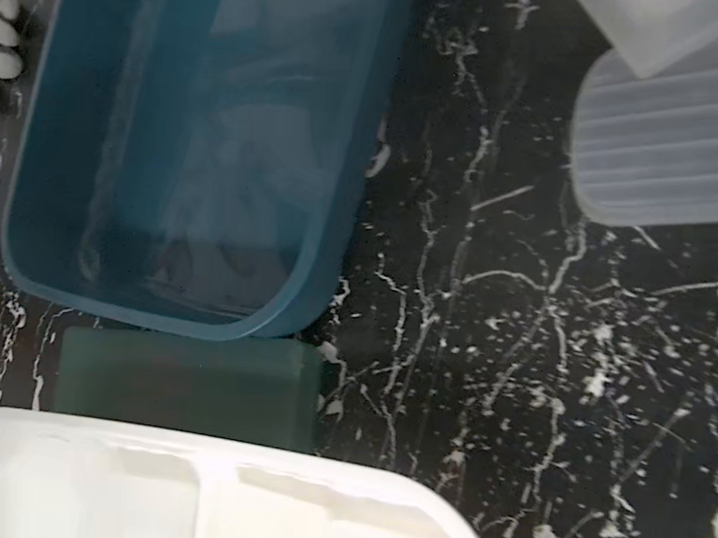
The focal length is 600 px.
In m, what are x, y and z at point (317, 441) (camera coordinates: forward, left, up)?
(0.336, 0.024, -0.092)

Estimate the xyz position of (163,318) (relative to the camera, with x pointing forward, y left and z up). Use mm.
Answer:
(307, 105, -24)

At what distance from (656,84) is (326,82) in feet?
0.569

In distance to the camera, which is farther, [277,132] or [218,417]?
[277,132]

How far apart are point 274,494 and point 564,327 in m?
0.162

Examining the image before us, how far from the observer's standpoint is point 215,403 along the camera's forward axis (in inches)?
13.28

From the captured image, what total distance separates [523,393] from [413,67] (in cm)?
18.4

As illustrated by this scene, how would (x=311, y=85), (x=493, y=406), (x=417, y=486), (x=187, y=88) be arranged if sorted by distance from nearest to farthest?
1. (x=417, y=486)
2. (x=493, y=406)
3. (x=311, y=85)
4. (x=187, y=88)

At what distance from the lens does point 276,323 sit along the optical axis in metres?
0.292

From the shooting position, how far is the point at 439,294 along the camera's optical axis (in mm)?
337

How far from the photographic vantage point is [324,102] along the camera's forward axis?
15.58 inches

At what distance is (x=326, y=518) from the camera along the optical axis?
30.1 centimetres

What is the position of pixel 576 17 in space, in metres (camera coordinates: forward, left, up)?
(0.355, -0.101, 0.113)

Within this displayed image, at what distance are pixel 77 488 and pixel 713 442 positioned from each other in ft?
1.097

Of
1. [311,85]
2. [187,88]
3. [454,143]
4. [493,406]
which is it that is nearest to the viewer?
[493,406]

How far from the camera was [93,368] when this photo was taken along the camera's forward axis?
1.240 ft

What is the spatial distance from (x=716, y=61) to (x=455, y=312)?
0.455ft

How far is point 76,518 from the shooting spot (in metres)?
0.347

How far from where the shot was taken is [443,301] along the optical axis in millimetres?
335

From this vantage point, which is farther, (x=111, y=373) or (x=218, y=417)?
(x=111, y=373)

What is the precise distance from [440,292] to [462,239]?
0.028m

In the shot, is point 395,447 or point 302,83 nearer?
point 395,447

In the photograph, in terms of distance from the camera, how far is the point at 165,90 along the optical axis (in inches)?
17.66
